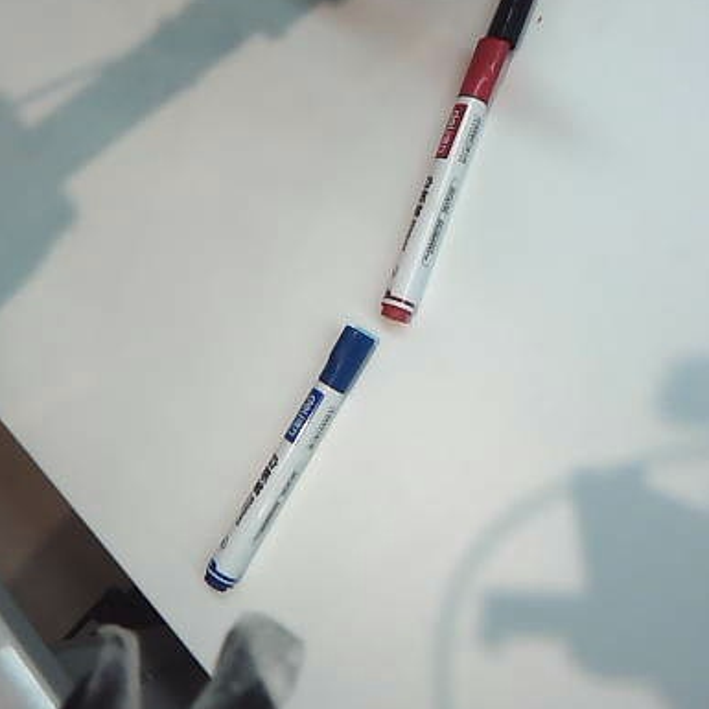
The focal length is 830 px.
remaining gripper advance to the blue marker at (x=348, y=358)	272 mm.
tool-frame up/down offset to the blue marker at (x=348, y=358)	149 mm down.
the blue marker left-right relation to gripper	Right.
